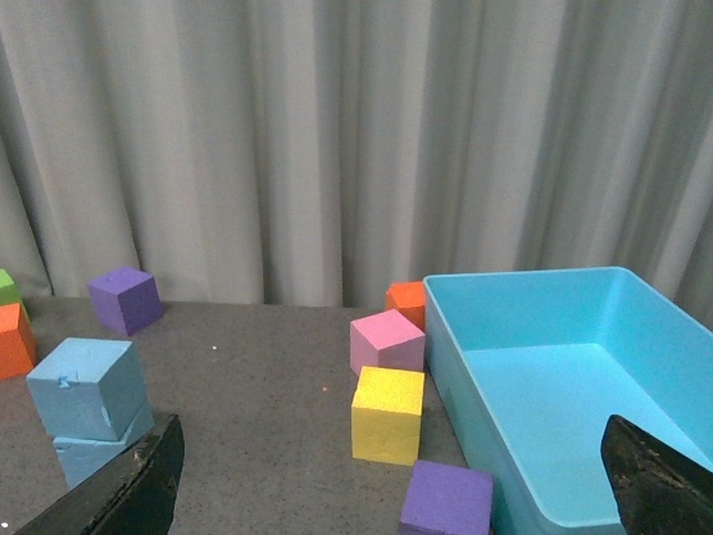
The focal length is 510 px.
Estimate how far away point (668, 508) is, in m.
0.081
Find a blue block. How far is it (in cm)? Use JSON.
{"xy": [87, 388], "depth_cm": 37.2}
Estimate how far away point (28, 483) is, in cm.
43.8
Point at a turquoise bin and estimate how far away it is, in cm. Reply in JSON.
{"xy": [540, 353], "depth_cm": 60.2}
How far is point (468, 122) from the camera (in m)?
0.635
